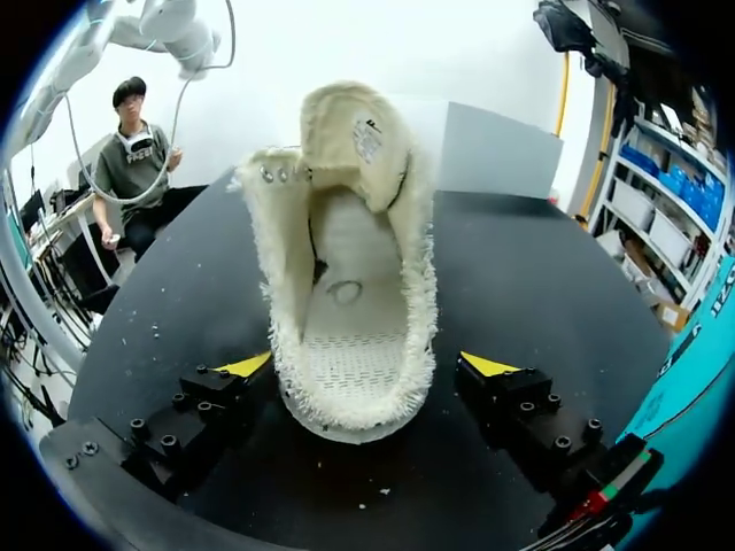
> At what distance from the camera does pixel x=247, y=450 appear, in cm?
About 8.5 cm.
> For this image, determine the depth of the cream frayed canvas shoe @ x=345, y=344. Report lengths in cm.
About 12.8 cm.
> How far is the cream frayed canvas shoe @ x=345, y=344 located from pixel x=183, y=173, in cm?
About 190.1 cm.
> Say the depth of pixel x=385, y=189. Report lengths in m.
About 0.147 m.
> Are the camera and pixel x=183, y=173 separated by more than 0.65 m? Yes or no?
Yes.
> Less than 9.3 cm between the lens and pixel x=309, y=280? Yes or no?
No.
